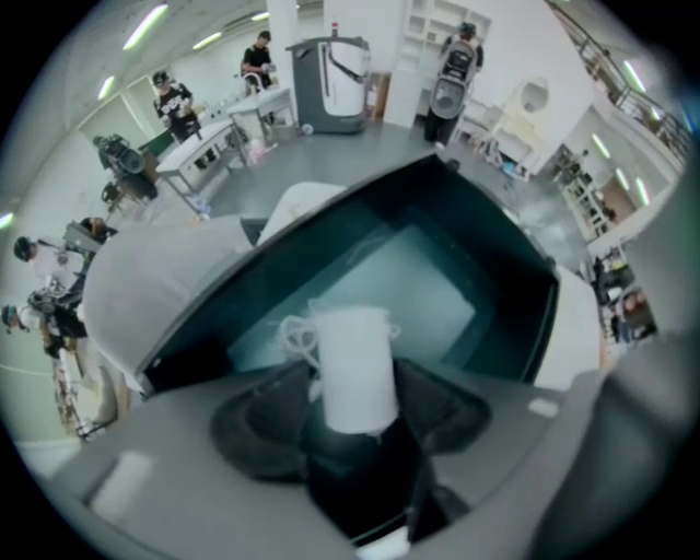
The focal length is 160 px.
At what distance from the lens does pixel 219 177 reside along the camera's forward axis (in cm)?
135.6

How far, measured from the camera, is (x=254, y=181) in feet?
4.14

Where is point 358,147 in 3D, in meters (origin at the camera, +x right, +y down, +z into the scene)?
(0.083, -1.427, 1.454)

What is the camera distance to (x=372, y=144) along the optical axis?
4.873 feet

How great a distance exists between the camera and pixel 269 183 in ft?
4.09

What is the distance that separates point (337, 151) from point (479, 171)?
173.6 cm

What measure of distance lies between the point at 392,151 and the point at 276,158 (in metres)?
1.22

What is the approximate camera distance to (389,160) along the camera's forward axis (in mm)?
1398

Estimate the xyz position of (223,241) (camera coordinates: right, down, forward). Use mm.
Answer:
(-315, -102, 346)

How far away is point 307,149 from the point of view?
1.42 metres

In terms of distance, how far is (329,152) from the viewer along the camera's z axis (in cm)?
140.4

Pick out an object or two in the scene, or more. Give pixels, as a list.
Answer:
- dark teal open box (515,284)
- white cylindrical roll (352,354)

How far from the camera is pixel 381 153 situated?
56.36 inches

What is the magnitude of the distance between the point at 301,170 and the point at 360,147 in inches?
27.65
